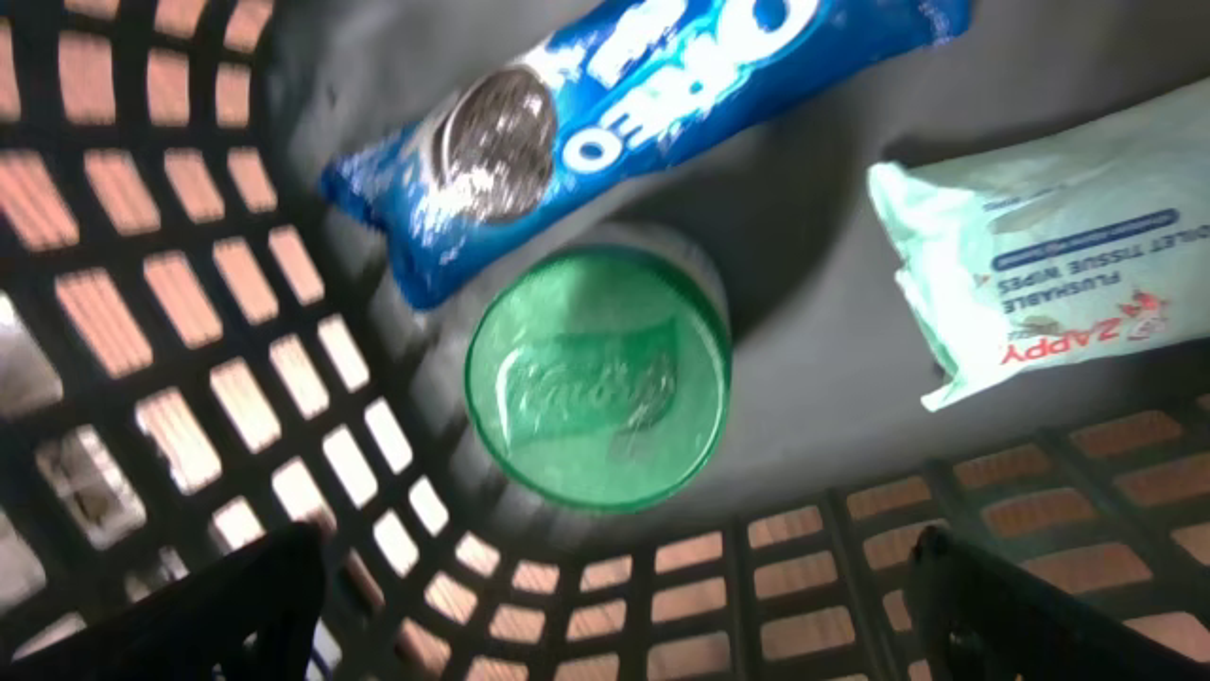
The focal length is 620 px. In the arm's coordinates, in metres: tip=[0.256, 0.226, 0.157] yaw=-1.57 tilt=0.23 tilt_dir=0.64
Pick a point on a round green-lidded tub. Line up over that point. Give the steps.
Round green-lidded tub: at (598, 356)
Going straight down, the gripper lands at: (637, 418)
Error right in the image ≈ -0.010 m
Error up in the image ≈ 0.016 m
Image right, in the arm's axes = (cos(yaw), sin(yaw)) = (cos(-1.57), sin(-1.57)) = (0.001, -1.000)
Image up, in the arm's axes = (-sin(yaw), cos(yaw)) = (1.000, 0.001)
Move = error right × image right + error up × image up = -0.010 × (0.001, -1.000) + 0.016 × (1.000, 0.001) = (0.016, 0.010) m
Target = tip + move = (0.256, 0.226) + (0.016, 0.010) = (0.272, 0.236) m
Length of the move = √(0.016² + 0.010²) = 0.019 m
Already lined up (within 0.02 m)? 0.019 < 0.02, so yes
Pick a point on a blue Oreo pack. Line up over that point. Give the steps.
Blue Oreo pack: at (662, 74)
Going straight down, the gripper lands at: (637, 418)
Error right in the image ≈ 0.000 m
Error up in the image ≈ 0.086 m
Image right, in the arm's axes = (cos(yaw), sin(yaw)) = (cos(-1.57), sin(-1.57)) = (0.001, -1.000)
Image up, in the arm's axes = (-sin(yaw), cos(yaw)) = (1.000, 0.001)
Move = error right × image right + error up × image up = 0.000 × (0.001, -1.000) + 0.086 × (1.000, 0.001) = (0.086, 0.000) m
Target = tip + move = (0.256, 0.226) + (0.086, 0.000) = (0.342, 0.226) m
Length of the move = √(0.086² + 0.000²) = 0.086 m
Already lined up (within 0.02 m)? 0.086 ≥ 0.02, so no
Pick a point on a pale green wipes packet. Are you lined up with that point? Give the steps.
Pale green wipes packet: at (1048, 229)
Going straight down, the gripper lands at: (637, 418)
Error right in the image ≈ 0.113 m
Error up in the image ≈ 0.043 m
Image right, in the arm's axes = (cos(yaw), sin(yaw)) = (cos(-1.57), sin(-1.57)) = (0.001, -1.000)
Image up, in the arm's axes = (-sin(yaw), cos(yaw)) = (1.000, 0.001)
Move = error right × image right + error up × image up = 0.113 × (0.001, -1.000) + 0.043 × (1.000, 0.001) = (0.043, -0.113) m
Target = tip + move = (0.256, 0.226) + (0.043, -0.113) = (0.299, 0.113) m
Length of the move = √(0.043² + (-0.113)²) = 0.121 m
Lined up (within 0.02 m)? 0.121 ≥ 0.02, so no
